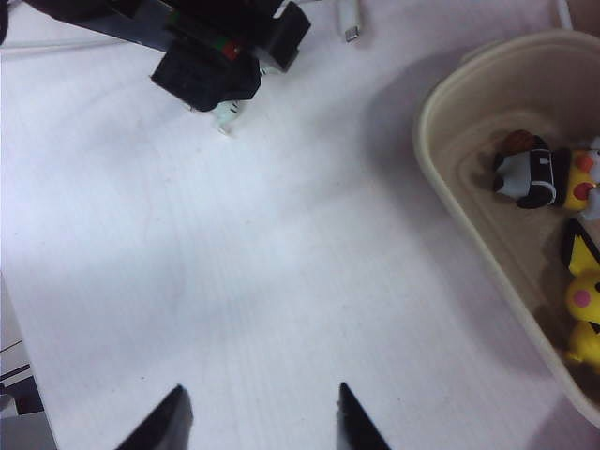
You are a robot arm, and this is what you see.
Query: how far away is the spot at (346,114) from the spot at (247,308)
I need it in inches. Round it. Return JSON.
Result: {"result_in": 5}
Query: how far away is the spot at (201,18) from the spot at (63,436)
I need it in inches. Round it. Return JSON.
Result: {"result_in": 9}
Query: how far away is the spot at (261,198) from the spot at (389,432)
I need it in inches. Round it. Return JSON.
Result: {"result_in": 6}
Query: Estimate the distance from the camera to the spot at (261,198). I need it in inches. Round it. Return JSON.
Result: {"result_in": 10}
Query: What's the depth of the spot at (389,432) in this frame? I need it in inches. Round it. Return JSON.
Result: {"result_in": 9}
